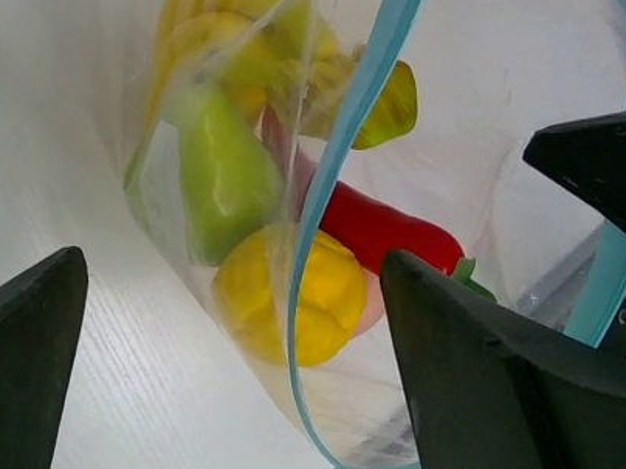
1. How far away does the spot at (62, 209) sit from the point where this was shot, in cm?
about 33.7 centimetres
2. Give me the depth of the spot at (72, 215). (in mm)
about 340 millimetres
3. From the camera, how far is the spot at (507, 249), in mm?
about 555 millimetres
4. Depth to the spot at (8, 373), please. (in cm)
about 9.6 centimetres
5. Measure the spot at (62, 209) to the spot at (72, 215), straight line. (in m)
about 0.006 metres
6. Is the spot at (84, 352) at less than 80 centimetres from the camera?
yes
